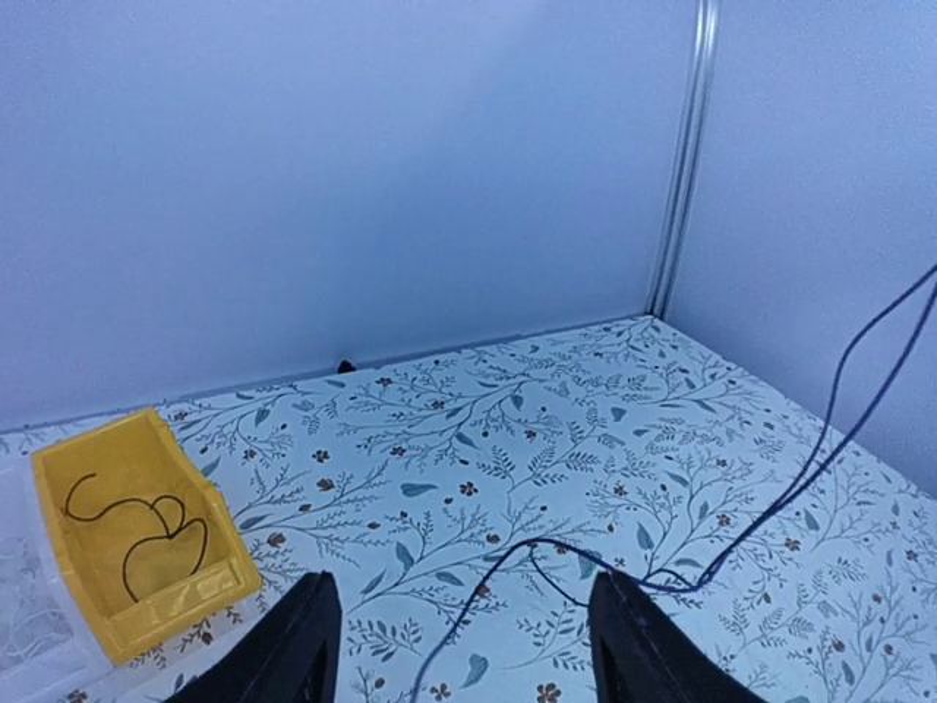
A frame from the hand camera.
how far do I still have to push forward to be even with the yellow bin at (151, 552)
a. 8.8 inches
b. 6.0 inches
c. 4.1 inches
b
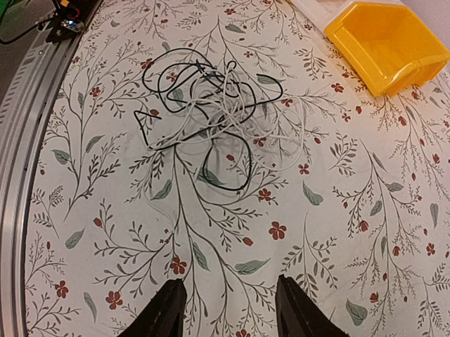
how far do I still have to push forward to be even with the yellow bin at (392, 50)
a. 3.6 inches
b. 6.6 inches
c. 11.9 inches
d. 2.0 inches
c
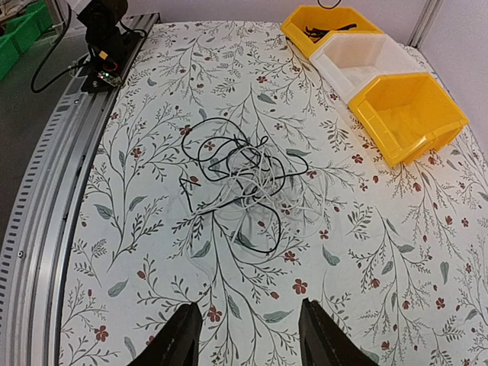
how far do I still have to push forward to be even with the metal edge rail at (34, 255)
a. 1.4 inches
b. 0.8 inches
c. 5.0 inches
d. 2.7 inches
c
